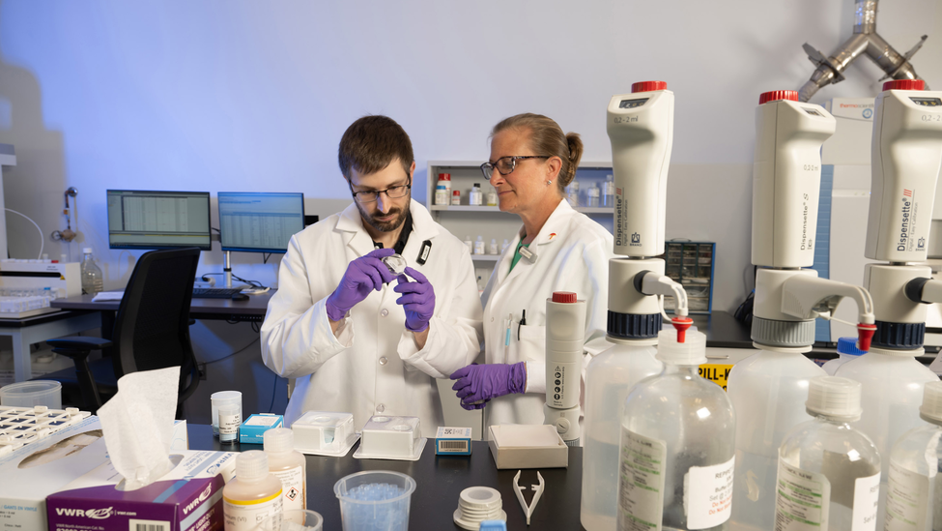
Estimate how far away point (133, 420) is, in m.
0.66
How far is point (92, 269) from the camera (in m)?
3.57
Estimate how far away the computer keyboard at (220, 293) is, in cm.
317.0
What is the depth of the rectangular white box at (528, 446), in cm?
99.3
